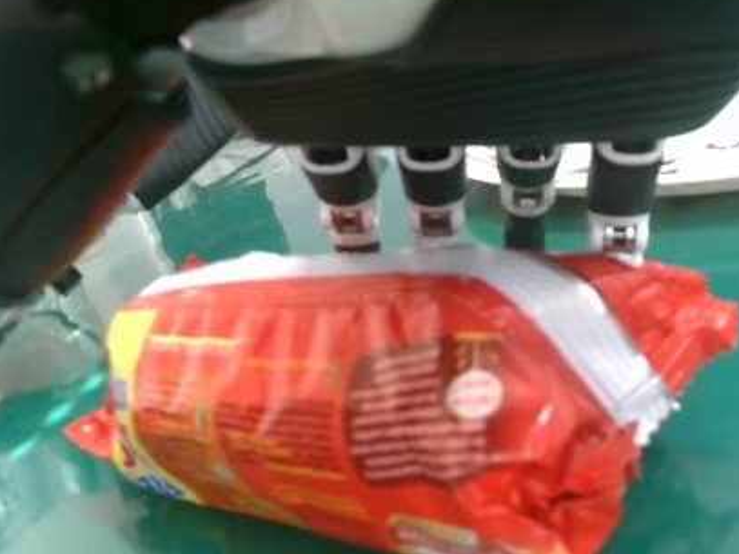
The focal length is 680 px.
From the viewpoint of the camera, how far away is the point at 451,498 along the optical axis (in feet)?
0.317

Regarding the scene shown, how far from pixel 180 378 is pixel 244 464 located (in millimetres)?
24

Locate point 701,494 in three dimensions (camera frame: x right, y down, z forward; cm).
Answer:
(6.1, 4.0, 11.1)

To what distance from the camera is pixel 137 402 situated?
142 mm

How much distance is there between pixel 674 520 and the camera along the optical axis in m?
0.109

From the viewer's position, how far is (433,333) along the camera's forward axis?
10.4 centimetres

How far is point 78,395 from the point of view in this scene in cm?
24.2

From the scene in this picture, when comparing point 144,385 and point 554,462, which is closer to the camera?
point 554,462

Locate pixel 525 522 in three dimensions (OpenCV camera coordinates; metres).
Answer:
(0.023, 0.037, 0.096)

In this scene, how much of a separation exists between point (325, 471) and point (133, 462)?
0.208 ft

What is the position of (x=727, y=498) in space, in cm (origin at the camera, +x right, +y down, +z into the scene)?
(6.4, 4.0, 10.8)

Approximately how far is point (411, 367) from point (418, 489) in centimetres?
1.9

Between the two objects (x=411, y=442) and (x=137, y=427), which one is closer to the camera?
(x=411, y=442)

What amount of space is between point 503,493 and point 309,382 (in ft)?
0.122

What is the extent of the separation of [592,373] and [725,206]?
0.439 ft

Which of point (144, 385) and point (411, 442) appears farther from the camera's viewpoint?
point (144, 385)

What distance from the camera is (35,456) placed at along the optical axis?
212mm

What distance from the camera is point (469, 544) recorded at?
9.7 cm

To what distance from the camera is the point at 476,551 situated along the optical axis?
9.7cm

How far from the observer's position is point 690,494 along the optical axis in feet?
0.368
